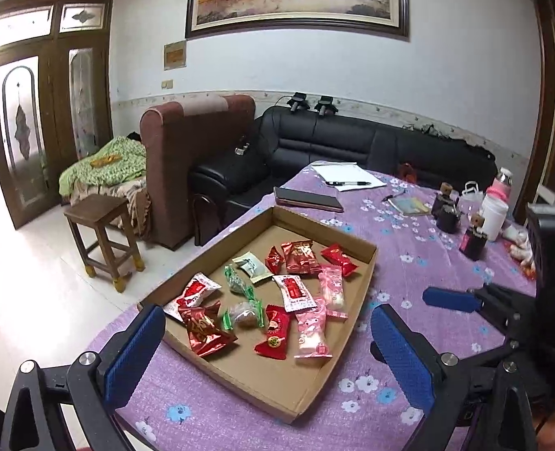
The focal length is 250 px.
Pixel (434,233) is at a depth of 0.51 m.
In terms of distance to the camera, between pixel (241,130) and pixel (216,427) the larger belongs to pixel (241,130).
In this image, the depth of pixel (113,131) is roughly 2.64 m.
Along the camera's viewing axis, pixel (195,22) is 1.66 m out.
Pixel (96,273) sits 1.29 m from the camera.
Pixel (95,277) has a depth from the camera of 1.26 m.
